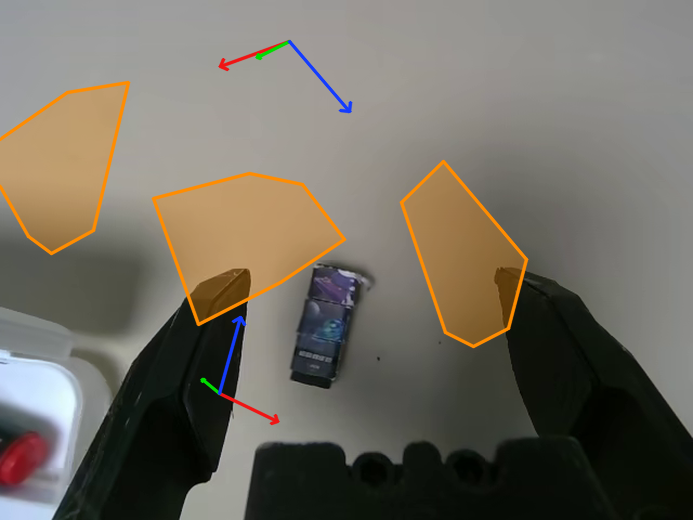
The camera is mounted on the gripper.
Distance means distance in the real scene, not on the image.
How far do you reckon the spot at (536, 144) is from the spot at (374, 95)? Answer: They're about 2.7 inches apart.
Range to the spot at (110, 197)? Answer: Roughly 7.2 inches from the viewpoint.
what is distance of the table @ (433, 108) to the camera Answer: It's roughly 6.9 inches from the lens.
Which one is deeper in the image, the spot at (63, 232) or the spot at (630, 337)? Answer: The spot at (63, 232) is farther.
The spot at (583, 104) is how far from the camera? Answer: About 6.7 inches from the camera.
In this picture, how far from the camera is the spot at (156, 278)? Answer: It's about 6.9 inches away.
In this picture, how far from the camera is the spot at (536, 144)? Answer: Close to 6.7 inches.
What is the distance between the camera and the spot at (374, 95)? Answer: Looks like 7.0 inches.
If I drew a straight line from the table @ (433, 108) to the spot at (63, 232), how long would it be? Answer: It's about 6.5 inches.
